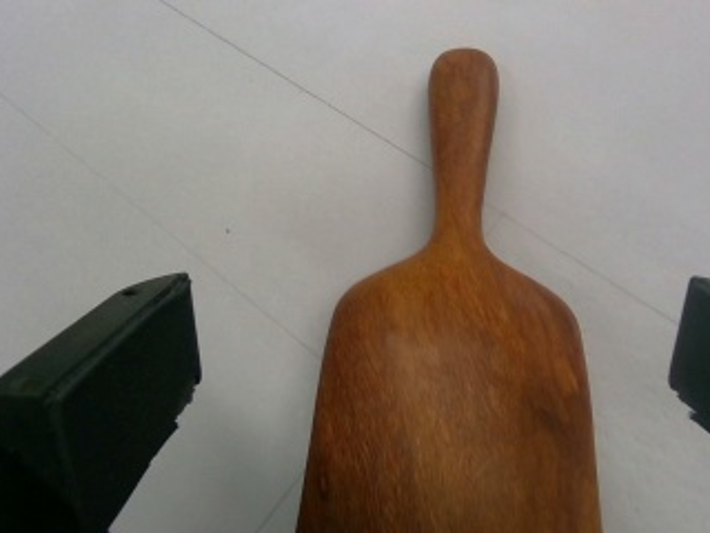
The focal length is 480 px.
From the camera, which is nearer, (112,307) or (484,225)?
(112,307)

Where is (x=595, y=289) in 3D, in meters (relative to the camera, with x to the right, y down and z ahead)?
(0.094, 0.009, 0.183)

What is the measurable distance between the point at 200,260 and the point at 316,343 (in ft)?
0.21

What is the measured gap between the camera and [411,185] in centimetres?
20.9

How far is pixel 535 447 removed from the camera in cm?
12.9

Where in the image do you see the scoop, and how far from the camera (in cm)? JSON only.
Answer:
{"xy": [451, 378], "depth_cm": 13.8}

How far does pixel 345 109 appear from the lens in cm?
22.7

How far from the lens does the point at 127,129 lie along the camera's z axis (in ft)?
0.79

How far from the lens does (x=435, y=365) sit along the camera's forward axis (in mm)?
141

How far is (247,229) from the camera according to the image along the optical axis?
8.45 inches

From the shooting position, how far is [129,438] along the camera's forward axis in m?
0.07

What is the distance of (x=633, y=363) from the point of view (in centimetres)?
17.2

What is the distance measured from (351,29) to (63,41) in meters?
0.16

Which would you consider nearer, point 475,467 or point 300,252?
point 475,467

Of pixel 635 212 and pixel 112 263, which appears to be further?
pixel 112 263

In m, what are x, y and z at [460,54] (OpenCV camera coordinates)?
(0.046, -0.092, 0.206)

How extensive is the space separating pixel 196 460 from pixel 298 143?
0.460ft

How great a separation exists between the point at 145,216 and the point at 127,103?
2.57 inches
